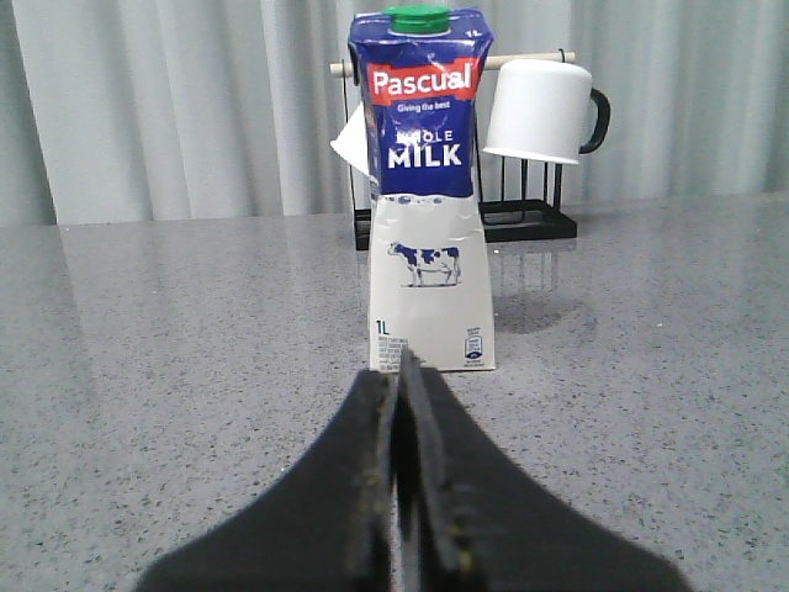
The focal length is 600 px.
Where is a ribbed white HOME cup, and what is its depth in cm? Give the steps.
Pixel: (540, 101)
Edge pixels: (530, 158), (548, 61)
Size in pixels = sqrt((548 - 530)^2 + (158 - 61)^2) = 99 px
Physical size: about 8.5 cm
Distance = focal length * physical size / size in pixels = 600 * 8.5 / 99 = 51.5 cm
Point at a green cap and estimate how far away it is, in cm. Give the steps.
Pixel: (417, 24)
Edge pixels: (391, 19), (448, 19)
Size in pixels = 448 - 391 = 57 px
Physical size: about 2.8 cm
Distance = focal length * physical size / size in pixels = 600 * 2.8 / 57 = 29.5 cm
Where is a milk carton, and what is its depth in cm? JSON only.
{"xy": [417, 56], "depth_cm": 29.9}
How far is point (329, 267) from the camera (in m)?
0.57
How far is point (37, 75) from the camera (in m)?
0.72
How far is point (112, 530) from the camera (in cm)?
24.5
